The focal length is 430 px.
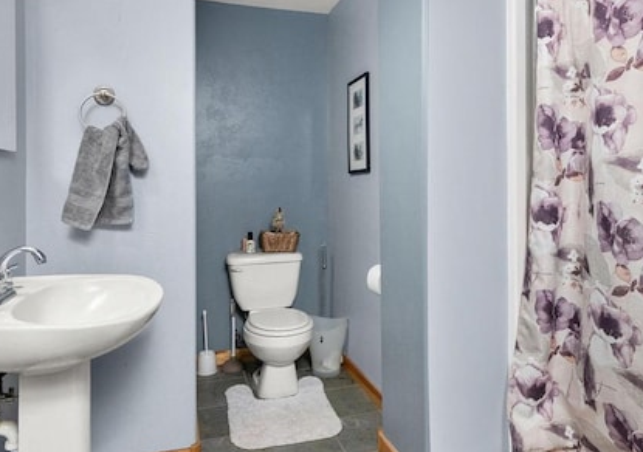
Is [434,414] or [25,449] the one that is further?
[434,414]

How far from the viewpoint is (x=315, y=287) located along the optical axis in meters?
3.01

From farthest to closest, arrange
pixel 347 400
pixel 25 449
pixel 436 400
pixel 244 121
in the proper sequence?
pixel 244 121 > pixel 347 400 > pixel 436 400 > pixel 25 449

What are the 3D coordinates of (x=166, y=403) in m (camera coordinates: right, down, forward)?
(-0.63, 0.72, 1.77)

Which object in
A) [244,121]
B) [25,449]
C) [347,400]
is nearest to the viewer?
[25,449]

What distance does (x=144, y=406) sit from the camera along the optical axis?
175cm

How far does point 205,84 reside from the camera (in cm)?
271

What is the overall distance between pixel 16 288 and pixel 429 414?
142cm

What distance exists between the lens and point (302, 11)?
9.44 ft

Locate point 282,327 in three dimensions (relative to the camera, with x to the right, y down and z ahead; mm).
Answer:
(-201, 519, 2233)

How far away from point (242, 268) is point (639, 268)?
191 centimetres

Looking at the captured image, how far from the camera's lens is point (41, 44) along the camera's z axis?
1.57 m

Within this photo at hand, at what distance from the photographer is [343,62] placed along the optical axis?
2683mm

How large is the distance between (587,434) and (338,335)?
4.58ft

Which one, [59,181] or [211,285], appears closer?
[59,181]

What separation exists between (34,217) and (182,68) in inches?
31.8

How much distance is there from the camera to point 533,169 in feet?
5.08

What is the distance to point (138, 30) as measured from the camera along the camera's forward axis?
166cm

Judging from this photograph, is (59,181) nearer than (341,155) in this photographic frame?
Yes

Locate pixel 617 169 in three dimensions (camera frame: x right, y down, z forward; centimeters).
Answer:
(90, -17, 131)

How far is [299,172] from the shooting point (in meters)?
2.93

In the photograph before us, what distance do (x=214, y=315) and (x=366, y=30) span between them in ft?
6.44

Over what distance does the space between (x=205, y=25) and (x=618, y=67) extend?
230cm
